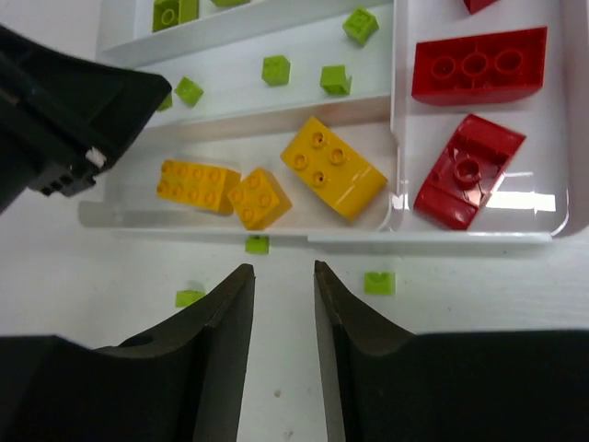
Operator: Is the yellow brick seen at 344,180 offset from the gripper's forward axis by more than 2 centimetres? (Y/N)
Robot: Y.
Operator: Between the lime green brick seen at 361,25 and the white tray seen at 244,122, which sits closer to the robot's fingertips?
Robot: The white tray.
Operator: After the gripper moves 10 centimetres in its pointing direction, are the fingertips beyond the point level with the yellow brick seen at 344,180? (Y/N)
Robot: Y.
